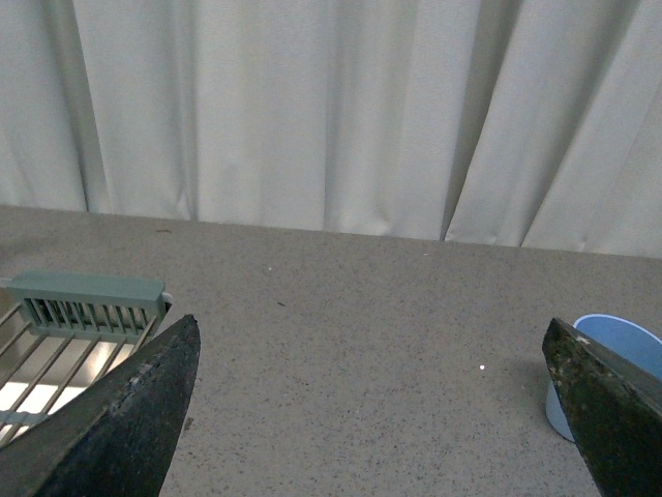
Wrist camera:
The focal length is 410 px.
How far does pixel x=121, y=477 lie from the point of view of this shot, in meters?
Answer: Approximately 0.070 meters.
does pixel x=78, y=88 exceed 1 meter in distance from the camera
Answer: No.
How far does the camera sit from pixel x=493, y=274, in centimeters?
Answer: Approximately 59.3 centimeters.
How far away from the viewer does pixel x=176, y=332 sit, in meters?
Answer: Approximately 0.089 meters.
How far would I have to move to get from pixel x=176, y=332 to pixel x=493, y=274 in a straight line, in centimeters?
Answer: Approximately 57.2 centimeters.
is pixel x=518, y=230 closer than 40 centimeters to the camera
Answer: No.
